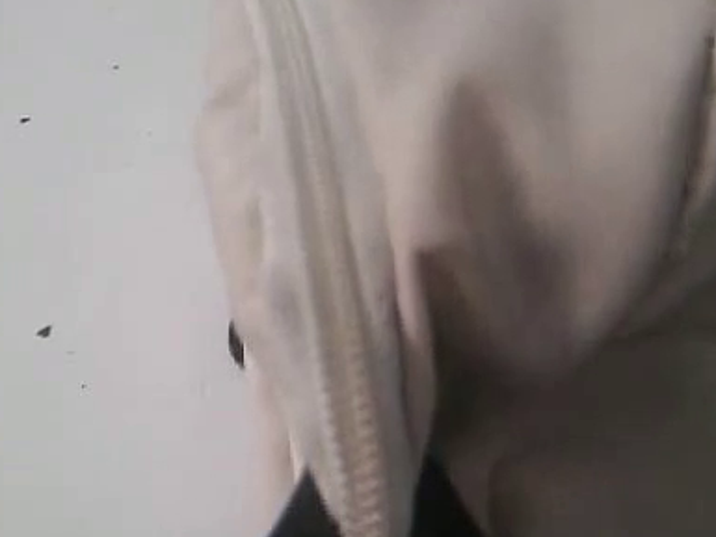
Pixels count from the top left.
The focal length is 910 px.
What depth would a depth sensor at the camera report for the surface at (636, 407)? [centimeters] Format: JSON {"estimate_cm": 22.2}
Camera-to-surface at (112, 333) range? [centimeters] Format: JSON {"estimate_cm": 29.6}
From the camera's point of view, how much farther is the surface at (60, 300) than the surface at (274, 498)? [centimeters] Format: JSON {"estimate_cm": 4.0}
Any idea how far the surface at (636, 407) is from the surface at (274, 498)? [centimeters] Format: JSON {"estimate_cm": 10.6}
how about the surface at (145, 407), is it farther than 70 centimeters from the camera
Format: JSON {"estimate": false}
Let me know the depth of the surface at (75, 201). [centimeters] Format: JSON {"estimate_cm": 32.6}
